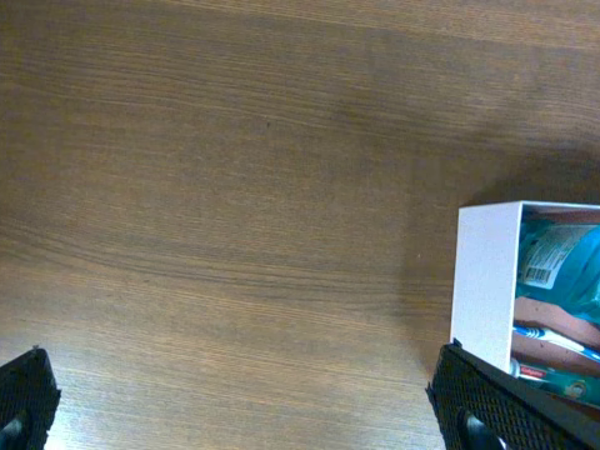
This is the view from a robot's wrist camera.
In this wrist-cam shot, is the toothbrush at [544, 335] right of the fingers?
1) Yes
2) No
1
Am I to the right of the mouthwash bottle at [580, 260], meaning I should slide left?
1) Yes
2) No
2
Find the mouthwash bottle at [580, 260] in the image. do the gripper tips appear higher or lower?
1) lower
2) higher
1
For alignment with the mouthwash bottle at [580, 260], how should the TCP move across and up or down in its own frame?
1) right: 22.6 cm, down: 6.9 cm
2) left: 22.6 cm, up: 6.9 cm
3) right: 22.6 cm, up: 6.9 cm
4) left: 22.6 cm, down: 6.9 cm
1
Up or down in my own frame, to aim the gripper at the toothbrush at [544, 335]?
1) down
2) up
1
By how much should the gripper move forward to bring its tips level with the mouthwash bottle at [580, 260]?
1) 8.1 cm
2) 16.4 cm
2
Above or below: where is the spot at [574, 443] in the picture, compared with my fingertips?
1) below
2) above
1
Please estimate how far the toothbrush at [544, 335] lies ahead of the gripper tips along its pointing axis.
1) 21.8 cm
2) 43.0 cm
1
